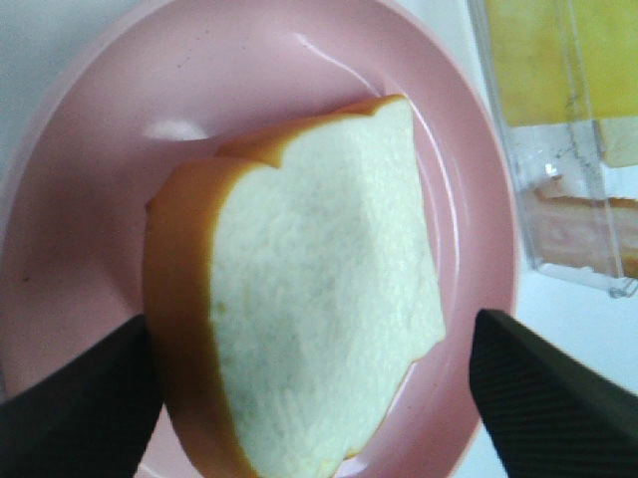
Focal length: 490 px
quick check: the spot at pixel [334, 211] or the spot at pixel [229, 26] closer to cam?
The spot at pixel [334, 211].

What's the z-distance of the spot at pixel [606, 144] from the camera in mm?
The depth is 328 millimeters.

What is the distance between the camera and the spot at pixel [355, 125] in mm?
I'd estimate 134 millimeters.

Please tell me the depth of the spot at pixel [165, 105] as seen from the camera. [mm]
Looks like 153 millimeters.

